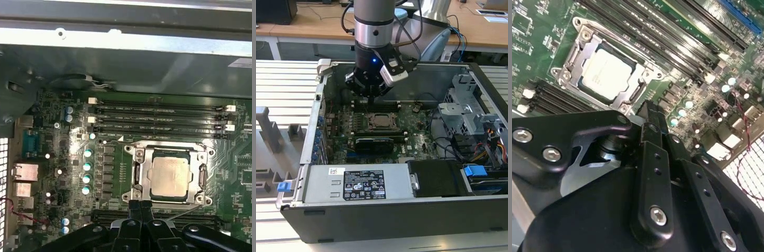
> Please tell me the depth of the thin locking lever rod near column 185, row 211 as seen from the camera. Report lengths in centimetres. Digits only.
23.3
> For the log: distance between the thin locking lever rod near column 185, row 211 and point column 148, row 150 in centimetres? Digits only.
8.2
> Tell me how far into the scene the cpu cover near column 138, row 173 sits, measured from the camera. Report lengths in centimetres. Digits only.
23.0
> I want the one farther from the camera, point column 238, row 26 or point column 105, row 82.
point column 105, row 82
> Need depth of point column 245, row 51 from the camera. Report lengths in centimetres. Digits only.
8.8
> Estimate how far from the lens point column 148, row 150 is. Report lengths in centimetres. Digits only.
22.9
> What distance is point column 137, row 173 from the camera at in centimetres? Digits only.
23.1
> Point column 210, row 99 is how far from the camera in centimetres? Digits only.
23.3
